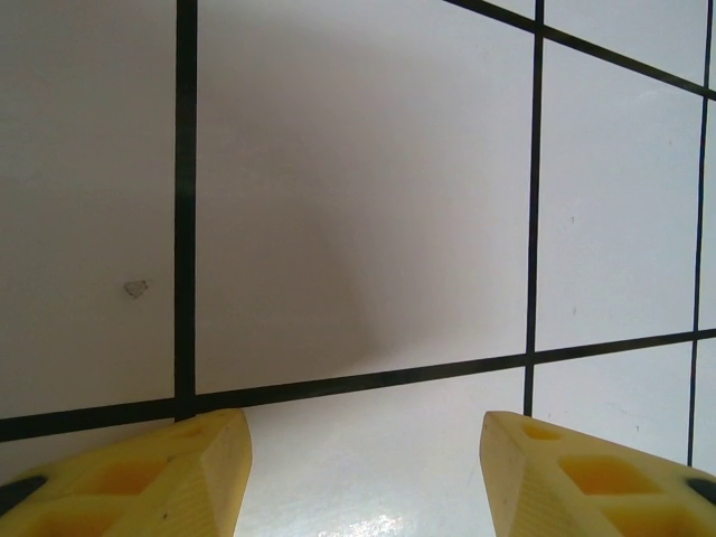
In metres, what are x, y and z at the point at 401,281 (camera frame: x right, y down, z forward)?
(0.011, 0.003, 0.112)

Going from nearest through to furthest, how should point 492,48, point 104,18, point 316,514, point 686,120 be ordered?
point 104,18, point 316,514, point 492,48, point 686,120

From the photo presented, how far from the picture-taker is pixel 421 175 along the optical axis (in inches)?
4.48

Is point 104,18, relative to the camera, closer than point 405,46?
Yes

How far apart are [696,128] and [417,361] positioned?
0.158 metres

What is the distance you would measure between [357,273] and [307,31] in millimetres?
56

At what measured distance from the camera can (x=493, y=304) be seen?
128 millimetres

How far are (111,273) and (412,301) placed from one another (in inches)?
2.70

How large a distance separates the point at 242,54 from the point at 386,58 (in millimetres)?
36

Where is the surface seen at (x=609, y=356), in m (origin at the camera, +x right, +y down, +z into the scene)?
(0.089, 0.030, 0.155)

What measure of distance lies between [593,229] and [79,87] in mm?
148

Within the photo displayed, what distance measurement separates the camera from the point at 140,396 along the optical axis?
0.278 ft

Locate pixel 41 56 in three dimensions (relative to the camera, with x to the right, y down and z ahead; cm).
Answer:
(-5.4, -3.7, 7.5)

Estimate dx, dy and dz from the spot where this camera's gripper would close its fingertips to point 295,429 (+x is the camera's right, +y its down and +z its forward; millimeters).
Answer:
(-15, 2, 7)

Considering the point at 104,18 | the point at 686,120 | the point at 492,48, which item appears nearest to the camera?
the point at 104,18

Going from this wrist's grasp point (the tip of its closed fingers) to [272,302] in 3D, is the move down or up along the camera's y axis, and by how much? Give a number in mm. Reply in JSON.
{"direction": "up", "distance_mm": 27}

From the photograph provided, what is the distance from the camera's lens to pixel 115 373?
83mm

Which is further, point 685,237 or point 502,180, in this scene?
point 685,237

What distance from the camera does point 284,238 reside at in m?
0.097

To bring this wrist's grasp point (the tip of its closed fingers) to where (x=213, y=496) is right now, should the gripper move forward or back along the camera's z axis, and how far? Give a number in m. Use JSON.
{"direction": "back", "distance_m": 0.019}

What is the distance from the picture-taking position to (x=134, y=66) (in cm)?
8.2

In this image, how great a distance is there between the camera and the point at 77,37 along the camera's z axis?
0.078 metres

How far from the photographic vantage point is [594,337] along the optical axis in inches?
5.93

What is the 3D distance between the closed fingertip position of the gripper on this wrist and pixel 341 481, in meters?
0.022

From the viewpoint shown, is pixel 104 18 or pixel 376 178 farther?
pixel 376 178

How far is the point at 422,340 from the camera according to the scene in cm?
11.6
